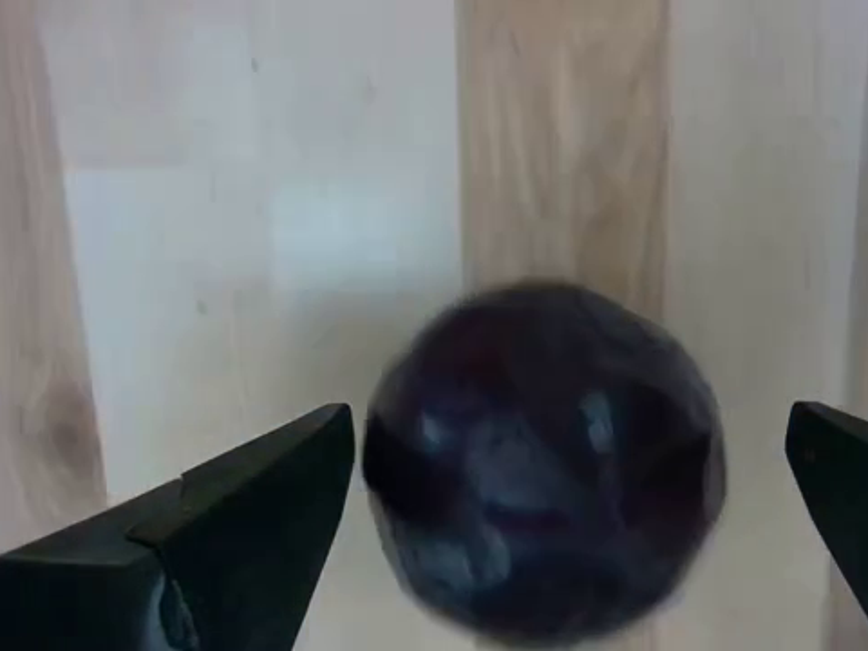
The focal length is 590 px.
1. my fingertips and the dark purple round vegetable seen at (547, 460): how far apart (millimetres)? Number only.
25
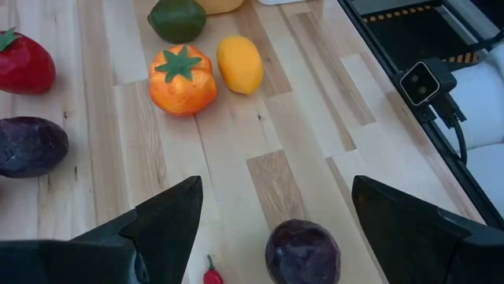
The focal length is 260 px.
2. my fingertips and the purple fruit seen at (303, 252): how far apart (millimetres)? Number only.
119
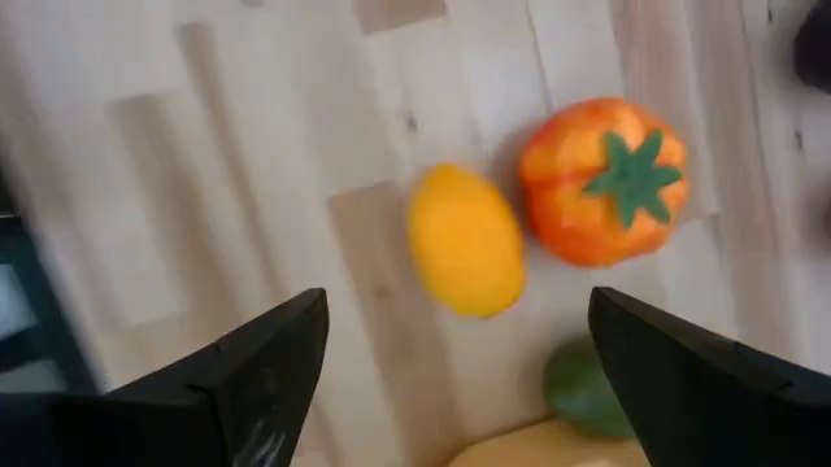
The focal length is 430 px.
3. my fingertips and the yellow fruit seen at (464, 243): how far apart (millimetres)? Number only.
80
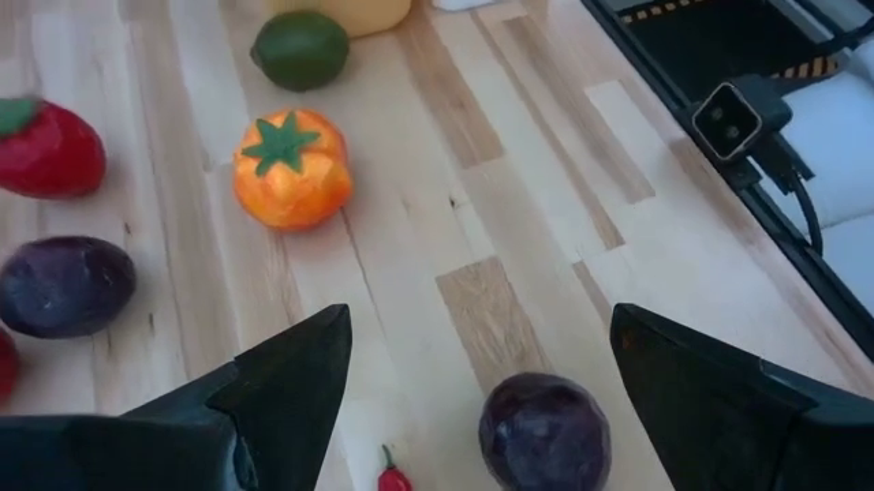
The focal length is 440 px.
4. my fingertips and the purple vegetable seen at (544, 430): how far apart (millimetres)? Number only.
121
